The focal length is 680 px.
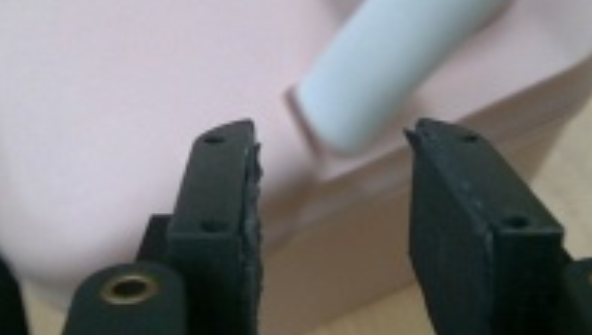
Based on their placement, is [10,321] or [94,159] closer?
[94,159]

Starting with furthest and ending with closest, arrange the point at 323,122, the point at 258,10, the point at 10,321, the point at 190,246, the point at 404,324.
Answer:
the point at 10,321, the point at 404,324, the point at 258,10, the point at 323,122, the point at 190,246

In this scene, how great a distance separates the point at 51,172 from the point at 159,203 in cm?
3.0

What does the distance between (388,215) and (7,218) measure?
9.9 centimetres

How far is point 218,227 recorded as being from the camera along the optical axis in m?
0.078

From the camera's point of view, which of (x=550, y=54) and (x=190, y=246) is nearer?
(x=190, y=246)

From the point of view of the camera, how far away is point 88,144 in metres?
0.168

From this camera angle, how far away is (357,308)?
0.271 m

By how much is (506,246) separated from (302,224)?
10.2 centimetres

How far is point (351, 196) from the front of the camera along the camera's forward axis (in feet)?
0.558

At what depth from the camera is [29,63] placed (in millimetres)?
179

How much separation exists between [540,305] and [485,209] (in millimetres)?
12

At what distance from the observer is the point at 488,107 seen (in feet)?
0.537

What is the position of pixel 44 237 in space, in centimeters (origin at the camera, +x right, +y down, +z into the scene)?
(-6.0, 1.7, 16.1)

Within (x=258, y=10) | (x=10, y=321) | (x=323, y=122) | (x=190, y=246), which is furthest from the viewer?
(x=10, y=321)

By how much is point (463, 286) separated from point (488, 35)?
10.5 cm

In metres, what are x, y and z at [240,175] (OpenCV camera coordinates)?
(-0.007, 0.001, 0.090)

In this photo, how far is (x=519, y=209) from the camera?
3.02 inches

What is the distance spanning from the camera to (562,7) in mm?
170

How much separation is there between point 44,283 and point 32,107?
0.046 meters

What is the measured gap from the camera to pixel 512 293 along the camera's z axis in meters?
0.074

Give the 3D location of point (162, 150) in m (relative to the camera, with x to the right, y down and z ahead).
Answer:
(-0.033, -0.004, 0.165)
